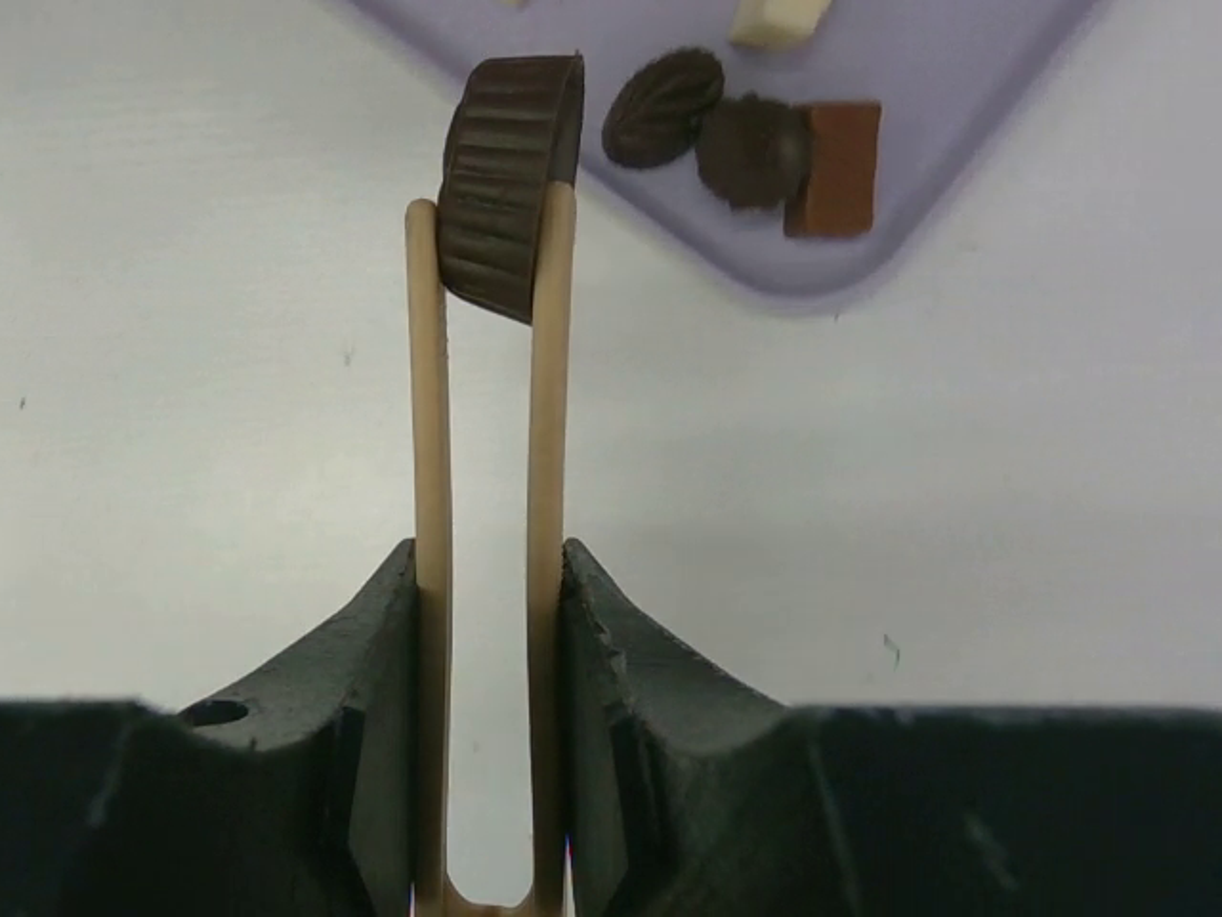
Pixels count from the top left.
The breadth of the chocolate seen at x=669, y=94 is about two centimetres.
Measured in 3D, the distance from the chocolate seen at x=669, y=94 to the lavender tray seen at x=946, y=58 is eight centimetres.
